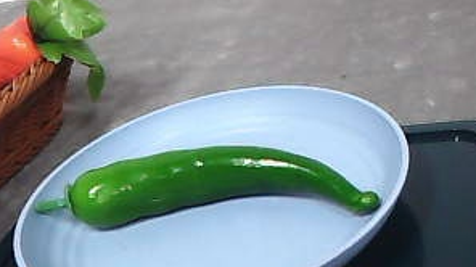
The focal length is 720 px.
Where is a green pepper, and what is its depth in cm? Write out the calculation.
Pixel: (123, 192)
Opposite edges: (65, 192), (343, 176)
Span in the image = sqrt((343 - 65)^2 + (192 - 176)^2) = 278 px
True span: about 14.4 cm
Depth = focal length * true span / span in the image = 720 * 14.4 / 278 = 37.3 cm
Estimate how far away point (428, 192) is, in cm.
36.2
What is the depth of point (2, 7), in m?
0.834
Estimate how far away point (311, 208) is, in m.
0.363
